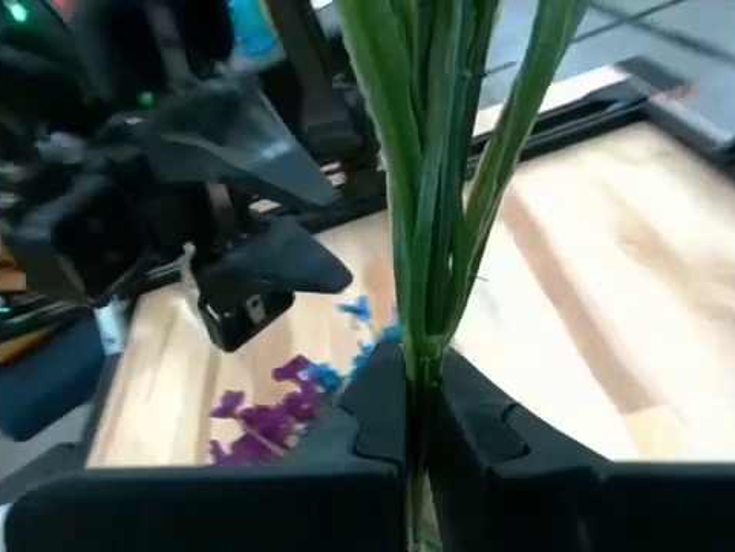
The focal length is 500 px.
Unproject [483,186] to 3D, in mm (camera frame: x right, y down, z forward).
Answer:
(20, -15, 84)

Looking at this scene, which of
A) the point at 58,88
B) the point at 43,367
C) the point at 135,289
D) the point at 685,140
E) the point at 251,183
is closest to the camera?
the point at 251,183

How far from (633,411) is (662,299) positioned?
122mm

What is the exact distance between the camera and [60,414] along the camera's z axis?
1.06 meters

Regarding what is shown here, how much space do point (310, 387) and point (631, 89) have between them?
1.981ft

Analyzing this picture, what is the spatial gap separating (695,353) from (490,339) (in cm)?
16.4

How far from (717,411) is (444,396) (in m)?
0.38

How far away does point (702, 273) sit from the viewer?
1.480ft

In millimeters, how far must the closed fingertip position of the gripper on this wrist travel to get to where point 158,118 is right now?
156

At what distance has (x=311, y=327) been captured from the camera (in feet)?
1.82

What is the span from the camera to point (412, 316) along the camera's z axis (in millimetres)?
88

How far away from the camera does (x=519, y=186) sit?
63.2 cm

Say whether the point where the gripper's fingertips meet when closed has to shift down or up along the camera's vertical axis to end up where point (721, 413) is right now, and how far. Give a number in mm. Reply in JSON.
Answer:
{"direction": "down", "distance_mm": 80}

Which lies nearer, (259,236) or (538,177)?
(259,236)

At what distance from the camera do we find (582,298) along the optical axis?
47.2cm

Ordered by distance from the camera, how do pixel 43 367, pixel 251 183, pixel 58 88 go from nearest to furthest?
pixel 251 183
pixel 58 88
pixel 43 367

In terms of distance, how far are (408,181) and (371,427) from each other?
0.04 meters

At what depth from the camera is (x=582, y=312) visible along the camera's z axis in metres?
0.46

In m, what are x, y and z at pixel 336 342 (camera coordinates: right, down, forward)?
(-0.033, 0.071, 0.526)

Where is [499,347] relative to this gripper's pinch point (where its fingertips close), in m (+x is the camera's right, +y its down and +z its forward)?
(0.112, 0.046, 0.350)

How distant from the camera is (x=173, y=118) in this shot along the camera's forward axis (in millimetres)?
200

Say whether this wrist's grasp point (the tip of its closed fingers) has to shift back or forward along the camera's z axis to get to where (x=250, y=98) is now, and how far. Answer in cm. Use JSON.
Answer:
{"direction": "forward", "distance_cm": 10.4}

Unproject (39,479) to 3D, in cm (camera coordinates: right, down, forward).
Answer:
(-46.3, 28.6, 68.6)

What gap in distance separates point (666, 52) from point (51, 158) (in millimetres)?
3251

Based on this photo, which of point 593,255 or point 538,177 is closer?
point 593,255

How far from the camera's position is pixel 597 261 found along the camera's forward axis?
0.50m
